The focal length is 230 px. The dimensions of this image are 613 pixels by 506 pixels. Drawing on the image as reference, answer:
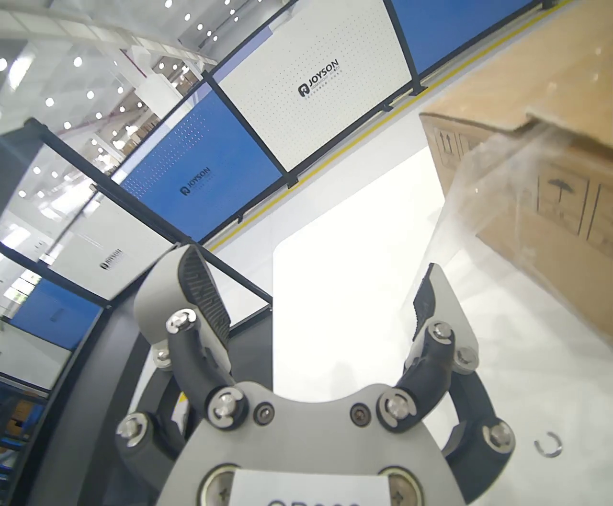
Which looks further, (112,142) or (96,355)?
(112,142)

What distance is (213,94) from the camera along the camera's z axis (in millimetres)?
1883

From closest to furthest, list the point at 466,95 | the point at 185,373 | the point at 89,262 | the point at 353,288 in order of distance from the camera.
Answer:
1. the point at 185,373
2. the point at 466,95
3. the point at 353,288
4. the point at 89,262

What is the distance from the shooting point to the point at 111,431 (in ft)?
0.836

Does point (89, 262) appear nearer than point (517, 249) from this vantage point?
No

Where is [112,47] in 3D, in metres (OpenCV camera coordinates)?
(-2.510, -2.574, 2.563)

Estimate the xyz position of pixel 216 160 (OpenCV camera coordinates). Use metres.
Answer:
(-0.952, -0.921, 2.224)

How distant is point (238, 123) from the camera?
6.751ft

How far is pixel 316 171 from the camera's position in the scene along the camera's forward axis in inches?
90.80

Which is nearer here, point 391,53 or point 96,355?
point 96,355

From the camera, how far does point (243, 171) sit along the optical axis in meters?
2.341

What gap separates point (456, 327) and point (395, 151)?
6.182ft

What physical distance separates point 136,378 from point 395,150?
1902 millimetres

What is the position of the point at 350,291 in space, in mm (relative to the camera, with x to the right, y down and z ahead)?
(59, 58, 356)

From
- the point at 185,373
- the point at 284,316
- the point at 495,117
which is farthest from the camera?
the point at 284,316

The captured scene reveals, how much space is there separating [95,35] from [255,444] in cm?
443.1

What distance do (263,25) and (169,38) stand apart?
2823 millimetres

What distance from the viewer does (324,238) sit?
473mm

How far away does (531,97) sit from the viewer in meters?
0.151

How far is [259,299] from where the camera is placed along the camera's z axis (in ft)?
4.926

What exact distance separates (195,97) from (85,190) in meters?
2.280

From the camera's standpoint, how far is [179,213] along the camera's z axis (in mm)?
2492

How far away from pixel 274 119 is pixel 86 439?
2.361 m
